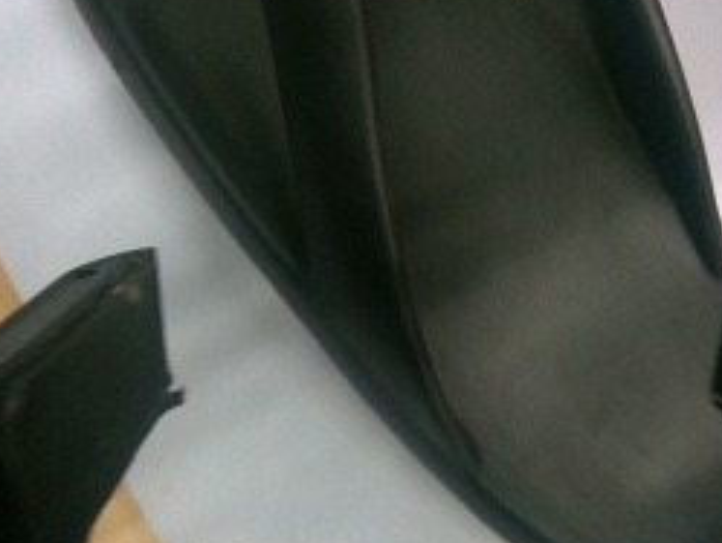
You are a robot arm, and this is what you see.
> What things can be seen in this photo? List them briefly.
Dark curved object, black gripper fingers, pale surface, tan strip
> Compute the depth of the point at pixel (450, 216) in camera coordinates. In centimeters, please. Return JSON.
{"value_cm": 15.5}
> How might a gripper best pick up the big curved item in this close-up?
Pinch its raised rim gently
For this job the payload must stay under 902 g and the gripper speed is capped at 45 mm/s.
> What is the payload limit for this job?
902 g
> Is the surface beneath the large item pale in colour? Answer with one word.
Yes
